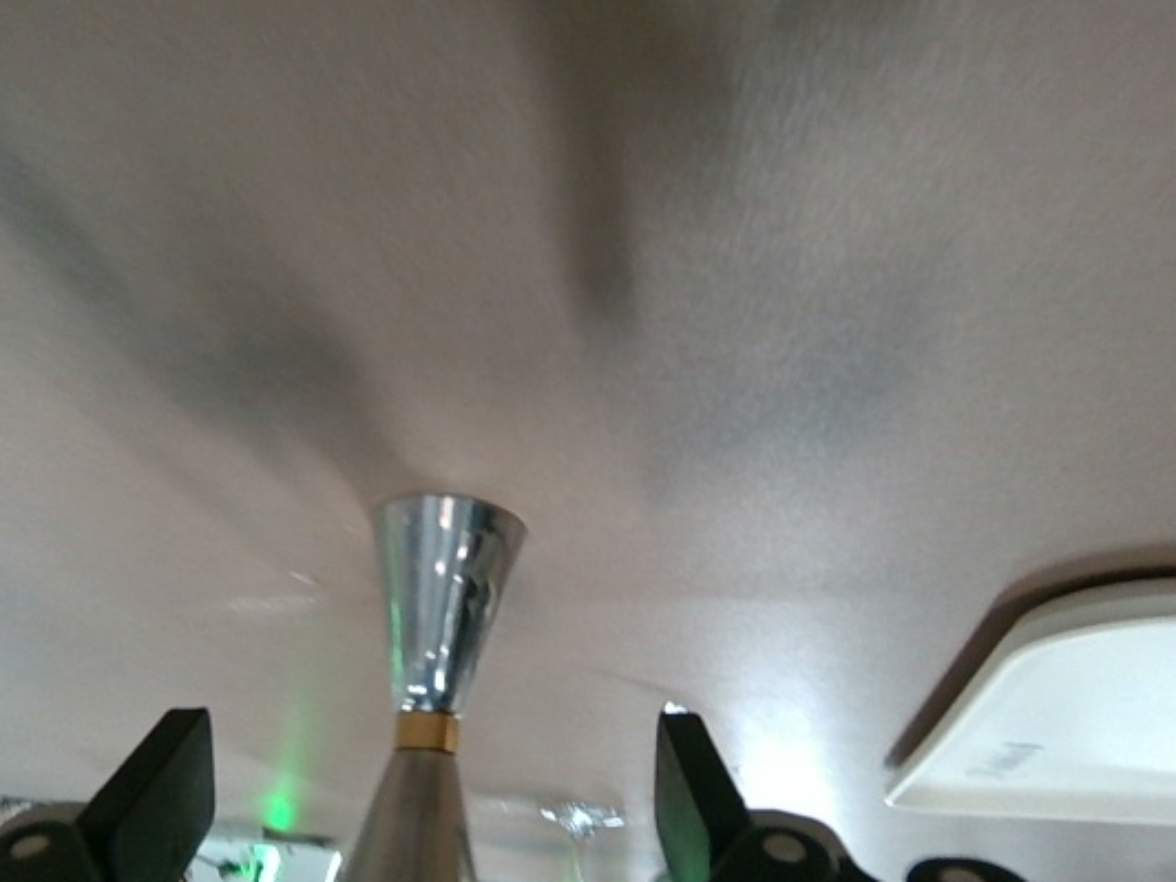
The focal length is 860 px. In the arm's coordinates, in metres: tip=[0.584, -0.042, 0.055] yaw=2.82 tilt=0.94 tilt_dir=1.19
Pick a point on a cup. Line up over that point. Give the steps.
Cup: at (438, 639)
Going straight down, the gripper lands at: (459, 483)
Gap right in the image ≈ -0.003 m
Gap up in the image ≈ -0.024 m
Image right, in the arm's axes = (cos(yaw), sin(yaw)) = (cos(2.82), sin(2.82)) = (-0.949, 0.316)
Image up, in the arm's axes = (-sin(yaw), cos(yaw)) = (-0.316, -0.949)
Move = gap right × image right + gap up × image up = -0.003 × (-0.949, 0.316) + (-0.024) × (-0.316, -0.949) = (0.010, 0.022) m
Goal = tip + move = (0.584, -0.042) + (0.010, 0.022) = (0.594, -0.020) m
Distance to move = √(0.010² + 0.022²) = 0.024 m
Lined up to begin with (within 0.02 m)? 0.024 ≥ 0.02, so no
